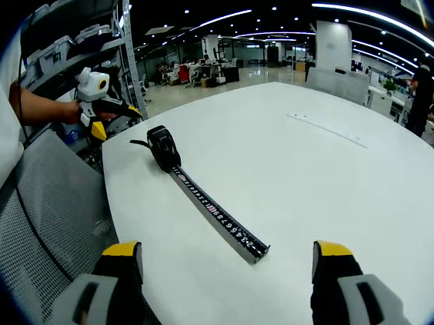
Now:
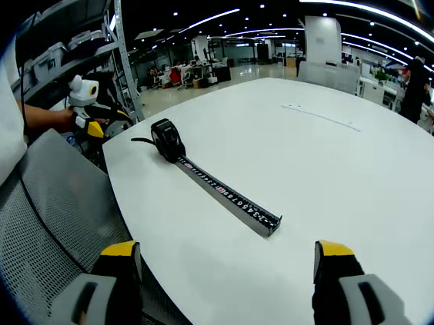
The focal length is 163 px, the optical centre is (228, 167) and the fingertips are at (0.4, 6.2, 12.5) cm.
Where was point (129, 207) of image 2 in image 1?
[121, 216]
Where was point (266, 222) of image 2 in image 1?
[253, 248]
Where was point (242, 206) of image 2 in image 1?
[231, 229]
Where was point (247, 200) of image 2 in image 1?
[237, 223]
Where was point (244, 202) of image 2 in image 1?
[233, 225]
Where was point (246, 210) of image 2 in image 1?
[235, 234]
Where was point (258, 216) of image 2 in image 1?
[247, 241]
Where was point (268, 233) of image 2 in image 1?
[255, 261]
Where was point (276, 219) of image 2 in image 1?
[264, 247]
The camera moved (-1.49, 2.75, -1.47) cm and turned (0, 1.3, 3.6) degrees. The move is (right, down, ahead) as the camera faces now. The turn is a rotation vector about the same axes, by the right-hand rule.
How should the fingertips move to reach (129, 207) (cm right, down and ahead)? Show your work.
Match in image 1: (121, 216)
Lens distortion: too large to triangulate
Depth ≈ 24.8 cm
Right of the camera ≈ -17.8 cm
Down from the camera ≈ 7.2 cm
From the fingertips = (right, down, depth) - fingertips = (-17.8, 7.2, 24.8) - (0.4, 6.2, 12.5) = (-18.2, 1.0, 12.3) cm
Between the fingers? no
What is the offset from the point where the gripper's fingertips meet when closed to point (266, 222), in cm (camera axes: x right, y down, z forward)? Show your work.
Match in image 1: (253, 248)
Lens distortion: too large to triangulate
Depth ≈ 19.2 cm
Right of the camera ≈ 4.7 cm
Down from the camera ≈ 6.8 cm
From the fingertips = (right, down, depth) - fingertips = (4.7, 6.8, 19.2) - (0.4, 6.2, 12.5) = (4.3, 0.6, 6.7) cm
Between the fingers? no
